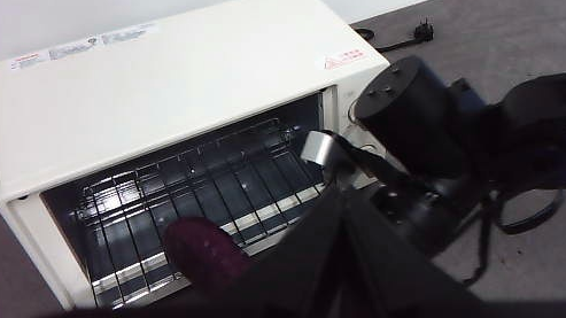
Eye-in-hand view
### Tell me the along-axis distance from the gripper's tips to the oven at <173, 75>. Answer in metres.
0.385 m more.

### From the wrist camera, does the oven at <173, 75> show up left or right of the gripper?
I'm going with left.

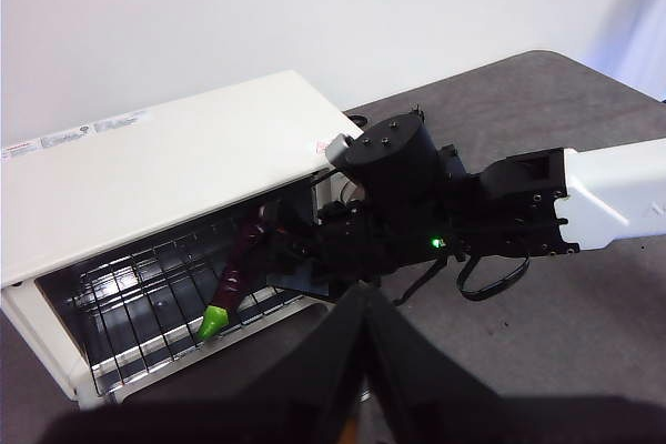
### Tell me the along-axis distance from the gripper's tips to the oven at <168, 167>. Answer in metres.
0.371 m more.

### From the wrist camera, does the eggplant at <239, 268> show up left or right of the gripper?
I'm going with left.

